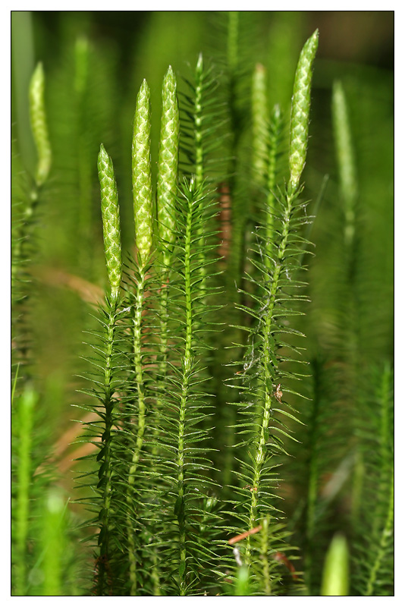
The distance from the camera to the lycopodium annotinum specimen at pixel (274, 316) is twenty-four centimetres.
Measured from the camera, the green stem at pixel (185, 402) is twenty-four centimetres away.
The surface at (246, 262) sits thirty-four centimetres from the camera.
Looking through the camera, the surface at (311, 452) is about thirty-one centimetres away.
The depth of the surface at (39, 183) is thirty-four centimetres.
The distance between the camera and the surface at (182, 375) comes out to twenty-five centimetres.
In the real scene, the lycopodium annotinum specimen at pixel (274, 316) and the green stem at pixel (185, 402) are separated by three centimetres, point to point.
